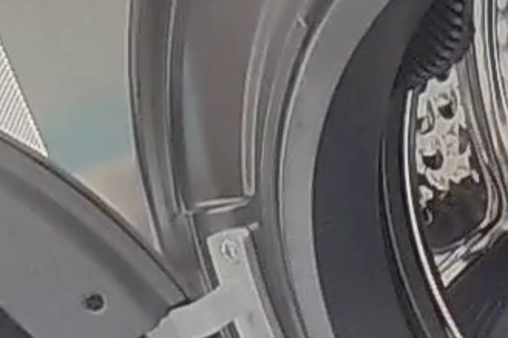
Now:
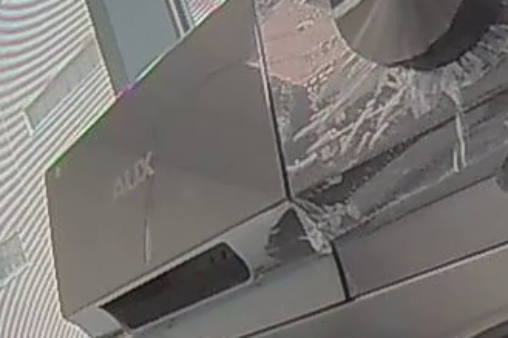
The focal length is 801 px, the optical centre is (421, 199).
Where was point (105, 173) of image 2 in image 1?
out of view
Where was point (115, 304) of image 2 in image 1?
out of view
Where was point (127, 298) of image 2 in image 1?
out of view
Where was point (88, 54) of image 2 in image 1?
out of view
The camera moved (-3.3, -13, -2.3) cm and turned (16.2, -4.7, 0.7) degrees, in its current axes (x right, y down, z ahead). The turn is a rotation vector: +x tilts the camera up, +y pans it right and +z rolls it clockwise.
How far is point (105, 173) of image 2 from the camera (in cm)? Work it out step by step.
In image 1: out of view, so can't triangulate
Estimated depth ~ 36.2 cm
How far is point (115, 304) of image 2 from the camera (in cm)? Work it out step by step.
In image 1: out of view, so can't triangulate
Estimated depth ~ 36.9 cm
